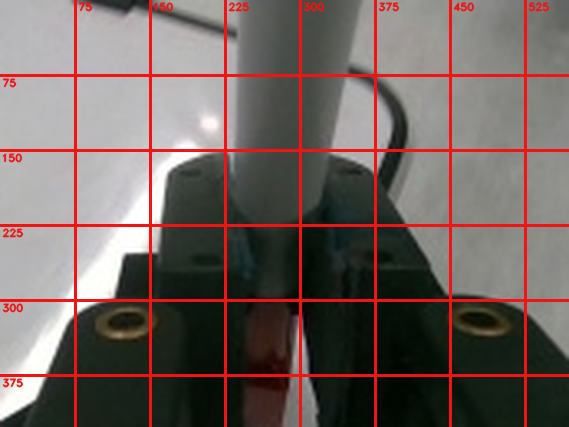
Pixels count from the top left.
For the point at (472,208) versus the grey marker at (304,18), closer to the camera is the grey marker at (304,18).
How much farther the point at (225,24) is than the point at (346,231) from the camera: 104mm.
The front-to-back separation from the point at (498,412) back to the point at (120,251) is 84mm.
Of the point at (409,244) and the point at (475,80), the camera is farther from the point at (475,80).
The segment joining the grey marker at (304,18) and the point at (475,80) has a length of 120mm.
